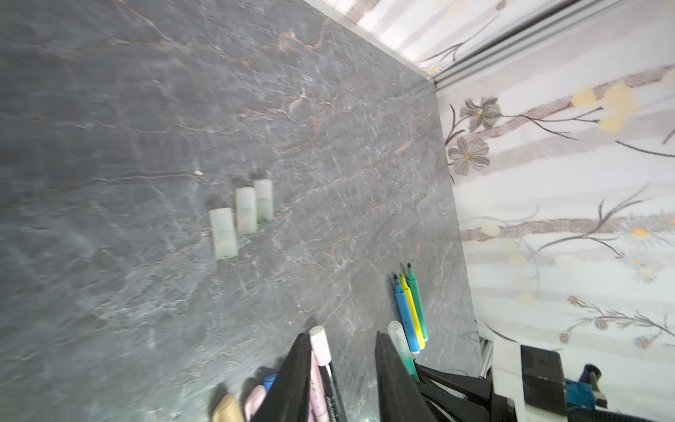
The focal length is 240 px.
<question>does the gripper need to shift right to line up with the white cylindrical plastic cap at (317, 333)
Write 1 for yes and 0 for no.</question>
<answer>0</answer>
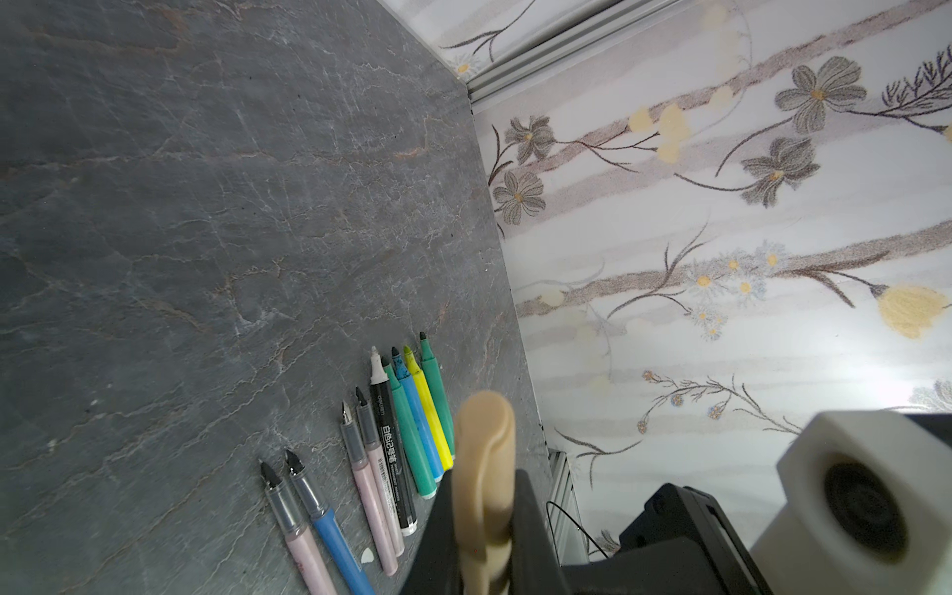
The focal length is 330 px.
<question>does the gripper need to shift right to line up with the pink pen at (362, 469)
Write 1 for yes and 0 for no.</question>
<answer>0</answer>
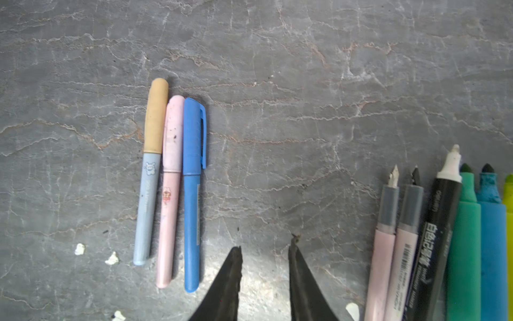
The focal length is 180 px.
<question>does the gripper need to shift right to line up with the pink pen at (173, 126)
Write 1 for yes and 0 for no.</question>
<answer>0</answer>
